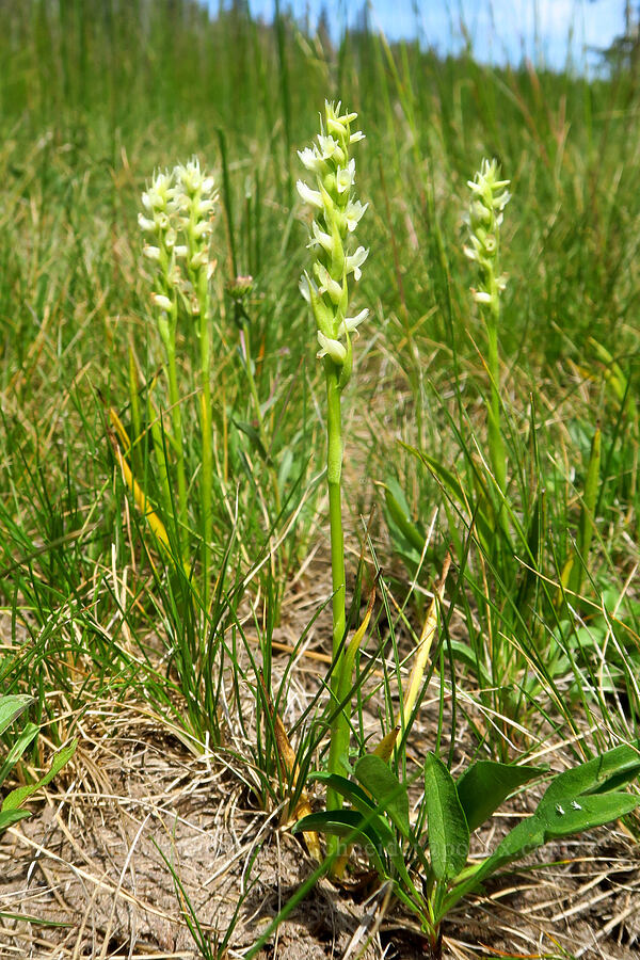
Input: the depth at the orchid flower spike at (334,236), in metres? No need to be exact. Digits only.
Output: 0.29
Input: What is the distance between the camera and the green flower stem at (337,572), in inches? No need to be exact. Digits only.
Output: 12
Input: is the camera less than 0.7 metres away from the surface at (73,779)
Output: yes
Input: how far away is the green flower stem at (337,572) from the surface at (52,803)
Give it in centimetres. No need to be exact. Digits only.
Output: 13
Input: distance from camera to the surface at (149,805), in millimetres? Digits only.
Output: 344
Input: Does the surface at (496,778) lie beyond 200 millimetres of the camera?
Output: yes
